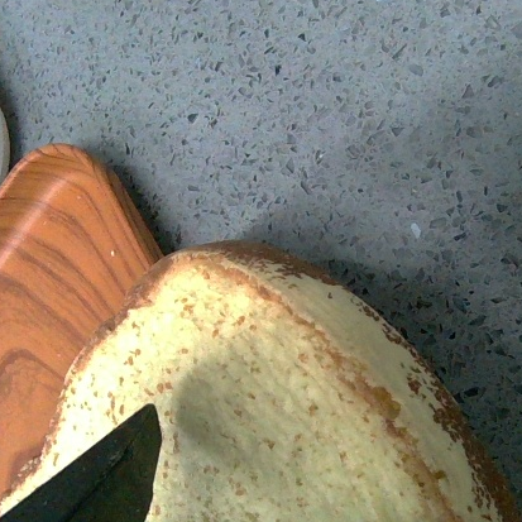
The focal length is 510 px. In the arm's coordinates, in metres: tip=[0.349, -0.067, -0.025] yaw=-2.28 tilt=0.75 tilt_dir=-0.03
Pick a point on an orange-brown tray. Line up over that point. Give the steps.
Orange-brown tray: at (46, 267)
Going straight down, the gripper lands at: (354, 418)
Gap right in the picture: about -0.129 m
Gap up in the picture: about 0.037 m
Picture right, in the arm's axes = (cos(yaw), sin(yaw)) = (cos(-2.28), sin(-2.28)) = (-0.651, -0.759)
Picture up, in the arm's axes = (-sin(yaw), cos(yaw)) = (0.759, -0.651)
Move = gap right * picture right + gap up * picture up = -0.129 * (-0.651, -0.759) + 0.037 * (0.759, -0.651) = (0.112, 0.074) m
New position = tip + move = (0.349, -0.067) + (0.112, 0.074) = (0.461, 0.007) m
Distance to move = sqrt(0.112^2 + 0.074^2) = 0.134 m
Lined up before the move (within 0.02 m)? 0.134 >= 0.02, so no
